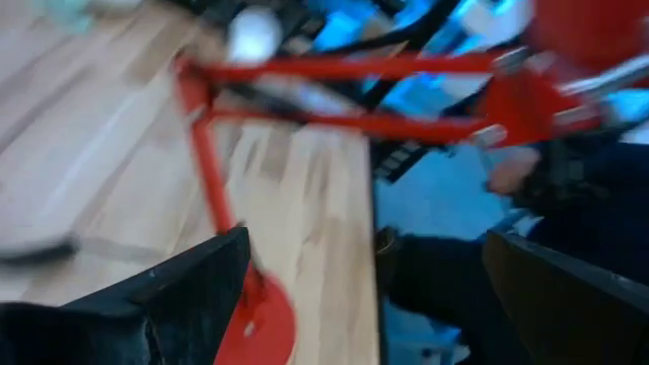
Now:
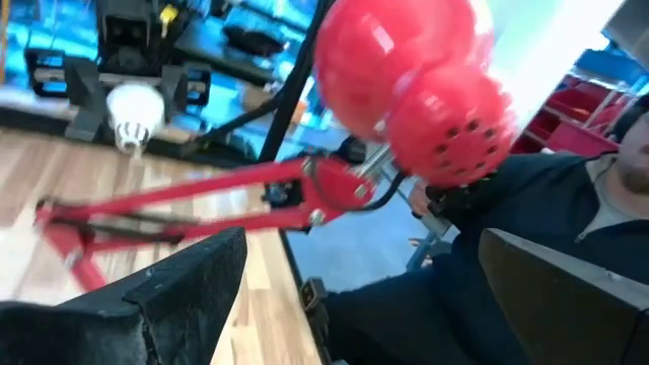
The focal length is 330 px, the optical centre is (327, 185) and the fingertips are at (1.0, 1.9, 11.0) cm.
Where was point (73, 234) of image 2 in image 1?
[201, 90]
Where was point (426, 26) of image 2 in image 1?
out of view
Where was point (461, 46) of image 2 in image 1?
out of view
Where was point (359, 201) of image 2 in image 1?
[560, 127]
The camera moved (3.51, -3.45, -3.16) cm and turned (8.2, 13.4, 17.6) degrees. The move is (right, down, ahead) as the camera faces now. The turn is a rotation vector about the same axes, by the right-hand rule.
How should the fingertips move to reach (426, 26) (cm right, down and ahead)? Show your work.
Match in image 1: out of view, so can't triangulate
Depth by eye ≈ 14.5 cm
Right of the camera = (x - centre x) × depth / focal length = (426 - 327) × 14.5 / 330 = 4.3 cm
Down from the camera = (y - centre y) × depth / focal length = (26 - 185) × 14.5 / 330 = -7.0 cm
Offset = (right, down, depth) - fingertips = (4.3, -7.0, 14.5) - (1.0, 1.9, 11.0) = (3.3, -8.9, 3.5) cm
Would the fingertips close on that exact spot? no
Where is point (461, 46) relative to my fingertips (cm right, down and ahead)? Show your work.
Match in image 1: out of view, so can't triangulate
Depth by eye ≈ 14.2 cm
Right of the camera = (x - centre x) × depth / focal length = (461 - 327) × 14.2 / 330 = 5.8 cm
Down from the camera = (y - centre y) × depth / focal length = (46 - 185) × 14.2 / 330 = -6.0 cm
Offset = (right, down, depth) - fingertips = (5.8, -6.0, 14.2) - (1.0, 1.9, 11.0) = (4.8, -7.9, 3.2) cm
Would the fingertips close on that exact spot? no
